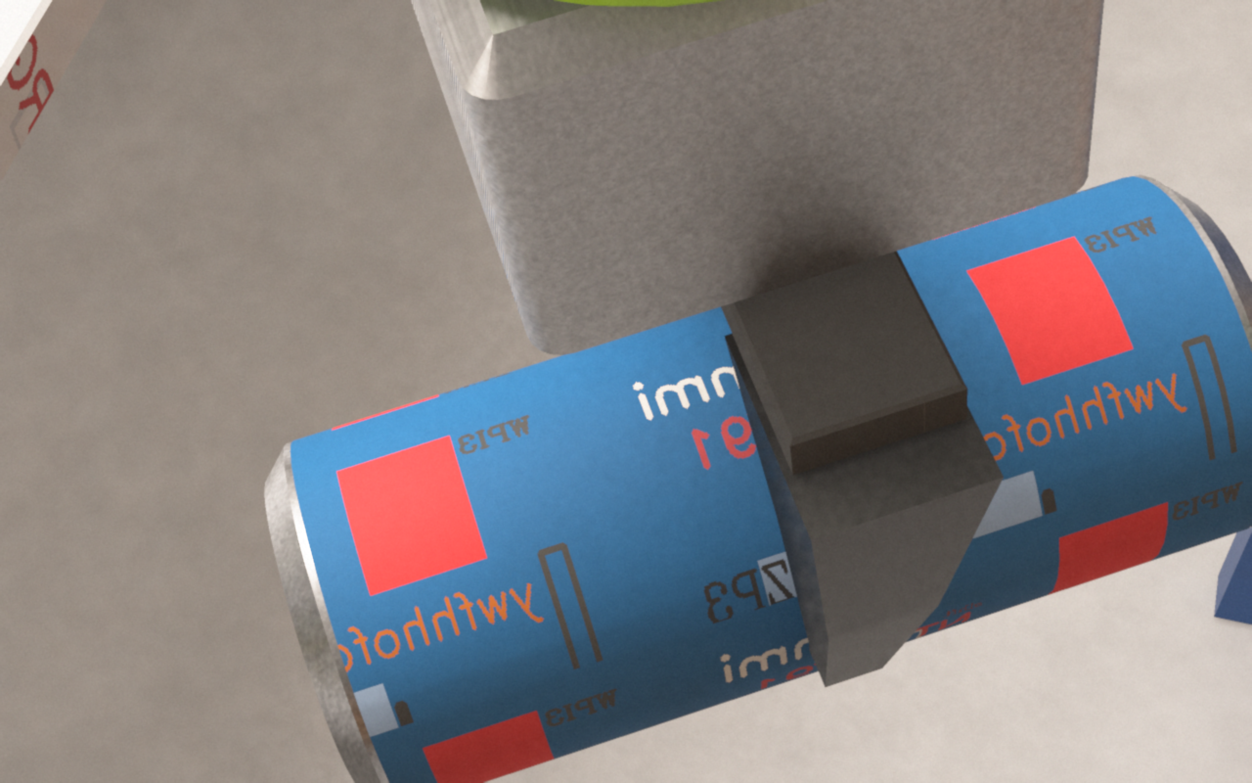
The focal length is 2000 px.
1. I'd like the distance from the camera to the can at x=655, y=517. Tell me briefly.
25.6 cm from the camera.
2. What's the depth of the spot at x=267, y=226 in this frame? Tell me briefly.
Somewhere near 169.4 cm.
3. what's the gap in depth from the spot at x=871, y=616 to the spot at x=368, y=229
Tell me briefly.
Approximately 146.8 cm.
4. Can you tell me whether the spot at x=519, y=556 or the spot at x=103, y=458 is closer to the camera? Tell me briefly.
The spot at x=519, y=556.
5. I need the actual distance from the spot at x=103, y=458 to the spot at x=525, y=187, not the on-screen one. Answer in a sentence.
It comes to 144.2 cm.
